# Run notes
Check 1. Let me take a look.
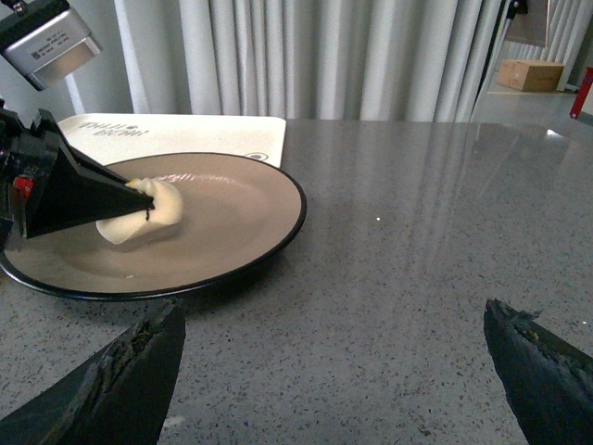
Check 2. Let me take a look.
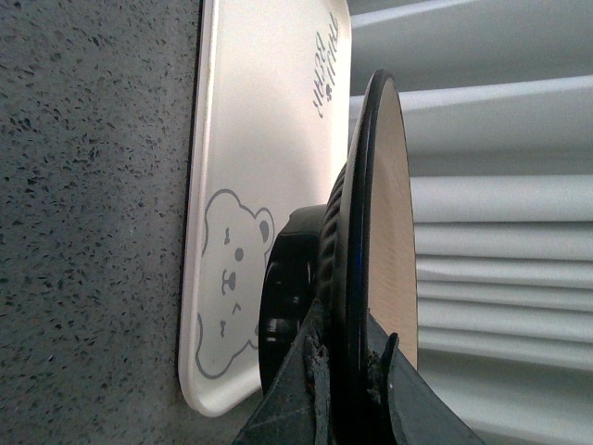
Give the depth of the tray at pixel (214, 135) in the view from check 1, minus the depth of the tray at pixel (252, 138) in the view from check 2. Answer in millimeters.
362

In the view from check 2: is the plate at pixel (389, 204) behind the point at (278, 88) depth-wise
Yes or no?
No

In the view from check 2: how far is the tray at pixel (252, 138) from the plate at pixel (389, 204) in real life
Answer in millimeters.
103

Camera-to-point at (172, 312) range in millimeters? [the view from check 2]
180

